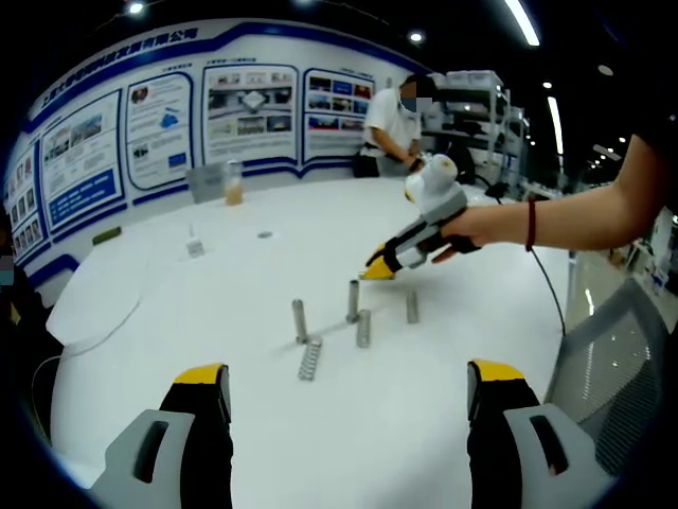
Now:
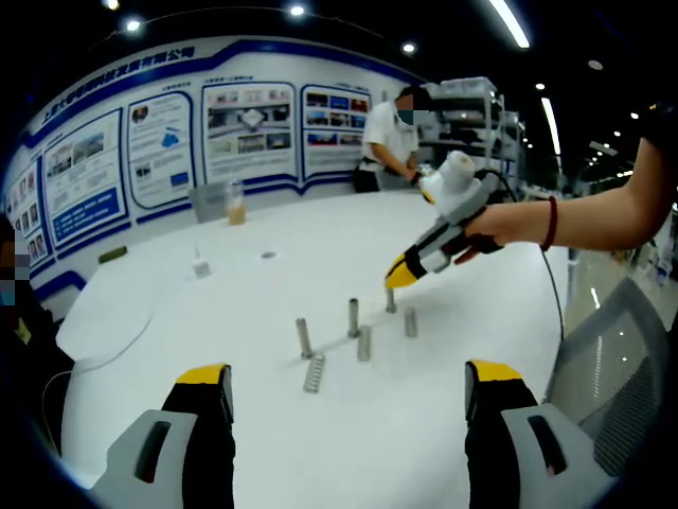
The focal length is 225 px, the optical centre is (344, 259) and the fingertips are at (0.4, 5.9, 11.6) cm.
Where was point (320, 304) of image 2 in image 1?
[317, 285]
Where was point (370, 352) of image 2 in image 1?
[369, 338]
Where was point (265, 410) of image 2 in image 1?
[257, 399]
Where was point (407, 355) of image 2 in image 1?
[407, 343]
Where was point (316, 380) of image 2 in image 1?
[312, 367]
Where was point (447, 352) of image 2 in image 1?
[448, 342]
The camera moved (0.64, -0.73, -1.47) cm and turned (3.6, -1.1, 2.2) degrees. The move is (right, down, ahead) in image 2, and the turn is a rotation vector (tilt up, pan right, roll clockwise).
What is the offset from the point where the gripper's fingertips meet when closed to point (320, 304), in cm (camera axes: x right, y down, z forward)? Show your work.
In image 1: (317, 285)
Lens distortion: small
Corrected for the turn = (317, 285) rotated by (-3.6, 1.1, -2.2) degrees = (322, 300)
Disparity in y = 300 − 304 = -4 px, too small to triangulate
Depth ≈ 36.1 cm
Right of the camera = (x − centre x) × depth ÷ focal length = (320 − 344) × 36.1 ÷ 225 = -3.9 cm
Down from the camera = (y − centre y) × depth ÷ focal length = (304 − 259) × 36.1 ÷ 225 = 7.2 cm
Offset = (right, down, depth) − fingertips = (-3.9, 7.2, 36.1) − (0.4, 5.9, 11.6) = (-4.3, 1.3, 24.5) cm
Would closing now pinch that exact spot? no
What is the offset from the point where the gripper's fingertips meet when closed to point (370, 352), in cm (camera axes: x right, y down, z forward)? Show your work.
In image 1: (369, 338)
Lens distortion: small
Corrected for the turn = (369, 338) rotated by (-3.6, 1.1, -2.2) degrees = (377, 353)
Disparity in x = 377 − 370 = 7 px, too small to triangulate
Depth ≈ 26.4 cm
Right of the camera ≈ 3.2 cm
Down from the camera ≈ 11.6 cm
Offset = (right, down, depth) − fingertips = (3.2, 11.6, 26.4) − (0.4, 5.9, 11.6) = (2.8, 5.7, 14.8) cm
Would closing now pinch that exact spot? no
